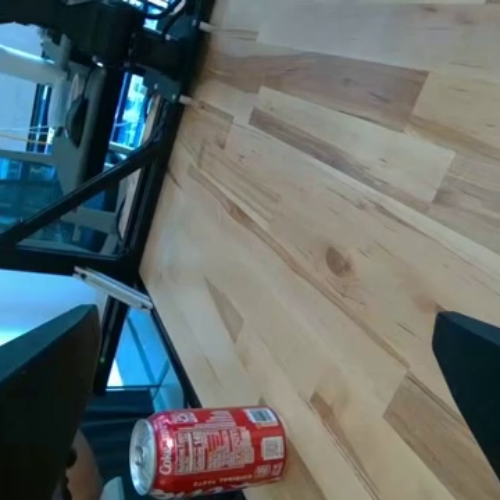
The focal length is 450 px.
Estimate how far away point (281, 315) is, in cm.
42.3
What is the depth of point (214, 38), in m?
0.64
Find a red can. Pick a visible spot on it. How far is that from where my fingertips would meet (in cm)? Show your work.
Where the fingertips would meet: pixel (276, 327), depth ≈ 10.9 cm
Red can: pixel (206, 452), depth ≈ 34.7 cm
Ahead = object depth - fingertip depth = 34.7 - 10.9 = 23.8 cm
Right of the fingertips ≈ -3.1 cm
Down from the fingertips ≈ 13.7 cm
Straight-line distance = sqrt(ahead^2 + right^2 + down^2) = sqrt(23.8^2 + (-3.1)^2 + 13.7^2) = 27.6 cm
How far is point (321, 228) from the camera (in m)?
0.39
